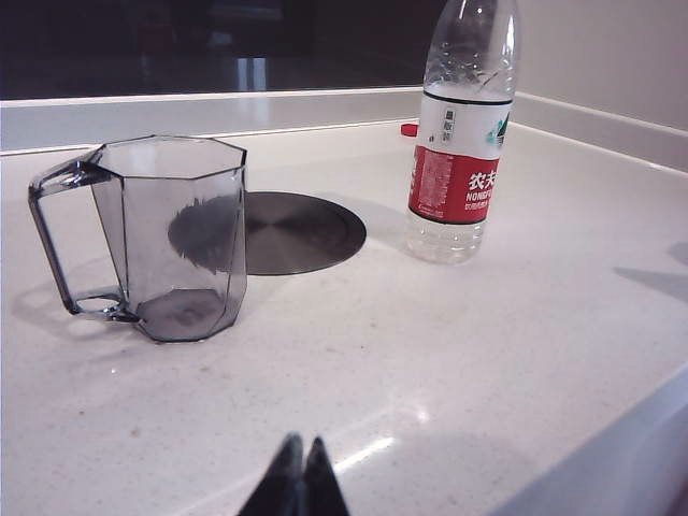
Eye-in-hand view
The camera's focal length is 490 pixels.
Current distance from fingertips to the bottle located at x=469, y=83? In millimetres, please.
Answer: 294 mm
